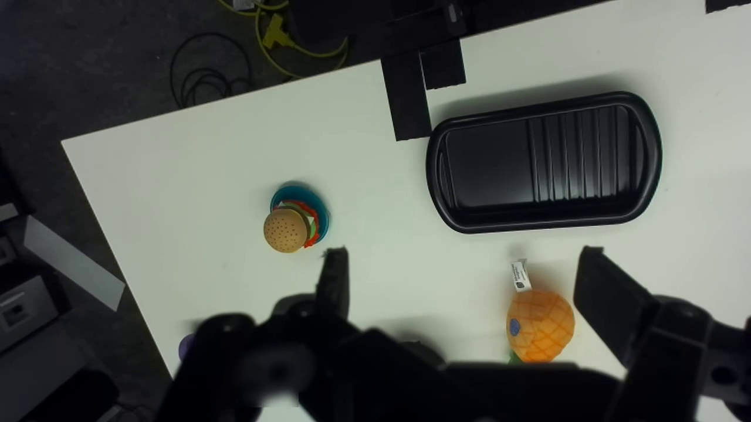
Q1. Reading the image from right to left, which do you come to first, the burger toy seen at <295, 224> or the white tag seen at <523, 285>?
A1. the white tag

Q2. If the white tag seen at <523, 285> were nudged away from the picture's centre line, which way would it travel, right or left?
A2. right

